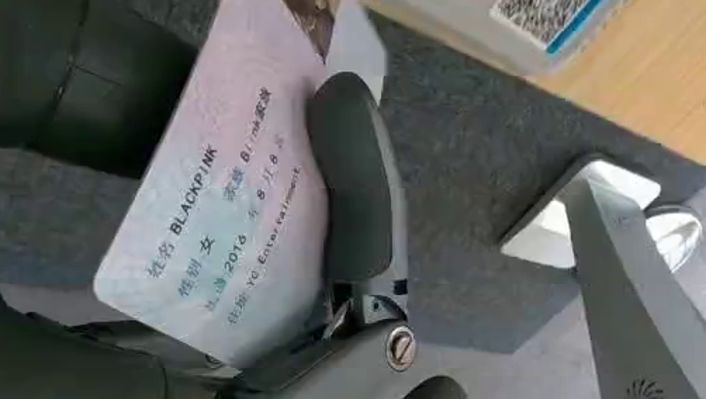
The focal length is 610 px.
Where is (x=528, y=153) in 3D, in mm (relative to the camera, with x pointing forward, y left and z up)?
(1319, -378, 97)

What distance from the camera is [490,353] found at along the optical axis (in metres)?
1.91

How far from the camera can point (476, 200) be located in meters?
1.38

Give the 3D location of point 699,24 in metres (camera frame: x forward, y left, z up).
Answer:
(0.206, -0.116, 0.058)

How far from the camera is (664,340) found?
1114 mm

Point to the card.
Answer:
(225, 176)

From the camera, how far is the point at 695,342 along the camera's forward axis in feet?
3.88

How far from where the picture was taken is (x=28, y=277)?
128.2 cm

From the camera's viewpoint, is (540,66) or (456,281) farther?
(456,281)

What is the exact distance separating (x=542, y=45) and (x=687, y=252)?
1826 millimetres

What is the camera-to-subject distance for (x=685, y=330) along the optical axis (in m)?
1.20

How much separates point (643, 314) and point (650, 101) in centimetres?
107.7

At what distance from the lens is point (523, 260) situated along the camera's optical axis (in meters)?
1.60

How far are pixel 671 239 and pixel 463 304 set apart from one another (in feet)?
1.97

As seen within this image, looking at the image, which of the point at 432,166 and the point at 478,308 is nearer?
the point at 432,166

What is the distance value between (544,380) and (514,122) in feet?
4.20

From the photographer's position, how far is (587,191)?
4.476 ft

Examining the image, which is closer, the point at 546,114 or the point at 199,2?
the point at 199,2
